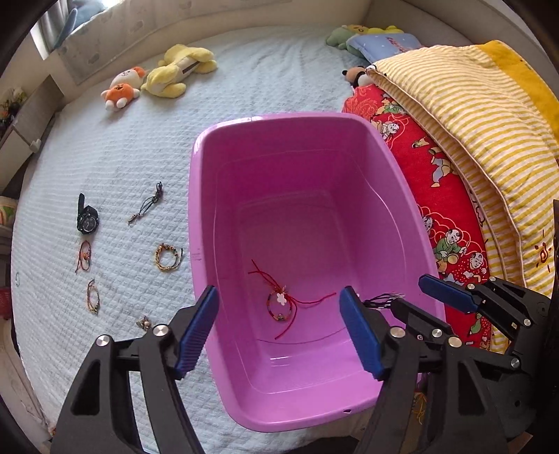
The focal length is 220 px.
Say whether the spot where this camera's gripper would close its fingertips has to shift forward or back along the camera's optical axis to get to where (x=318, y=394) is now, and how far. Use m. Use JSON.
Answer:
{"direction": "forward", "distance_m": 0.061}

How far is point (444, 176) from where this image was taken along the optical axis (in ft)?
0.74

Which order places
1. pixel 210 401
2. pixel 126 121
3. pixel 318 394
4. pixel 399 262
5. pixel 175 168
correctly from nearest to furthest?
pixel 318 394, pixel 399 262, pixel 210 401, pixel 175 168, pixel 126 121

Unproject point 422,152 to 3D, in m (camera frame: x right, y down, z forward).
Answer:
(0.211, -0.121, 0.249)

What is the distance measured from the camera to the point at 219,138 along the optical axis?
25.0cm

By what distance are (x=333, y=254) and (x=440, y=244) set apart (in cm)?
20.1

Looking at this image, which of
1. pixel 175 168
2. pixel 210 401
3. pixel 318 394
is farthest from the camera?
pixel 175 168

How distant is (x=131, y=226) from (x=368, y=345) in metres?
0.48

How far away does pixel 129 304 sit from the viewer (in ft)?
1.09

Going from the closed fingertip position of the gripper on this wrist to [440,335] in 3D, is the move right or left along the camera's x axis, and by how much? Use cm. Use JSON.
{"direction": "right", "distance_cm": 9.5}

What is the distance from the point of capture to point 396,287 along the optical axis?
10.50 inches

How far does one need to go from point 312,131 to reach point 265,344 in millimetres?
349

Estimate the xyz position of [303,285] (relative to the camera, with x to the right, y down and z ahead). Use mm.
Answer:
(41, 91, 370)

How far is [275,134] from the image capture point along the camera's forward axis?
0.28 metres

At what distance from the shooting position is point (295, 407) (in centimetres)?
16.9

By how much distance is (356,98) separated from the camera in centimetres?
35.5

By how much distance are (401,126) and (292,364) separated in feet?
1.43

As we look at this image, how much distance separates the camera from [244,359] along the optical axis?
23.2cm

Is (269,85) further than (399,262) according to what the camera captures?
Yes

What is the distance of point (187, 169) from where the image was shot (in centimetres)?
43.3

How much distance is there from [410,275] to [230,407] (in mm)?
256

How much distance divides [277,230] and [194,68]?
635 mm

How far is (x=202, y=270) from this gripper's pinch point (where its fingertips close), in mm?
91

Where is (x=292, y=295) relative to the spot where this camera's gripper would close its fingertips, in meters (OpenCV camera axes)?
(0.022, 0.072, 0.233)

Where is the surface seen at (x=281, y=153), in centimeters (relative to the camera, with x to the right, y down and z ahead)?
(0.2, -12.2, 31.1)

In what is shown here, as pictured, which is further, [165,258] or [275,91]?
[275,91]

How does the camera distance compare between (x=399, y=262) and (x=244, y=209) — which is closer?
(x=399, y=262)
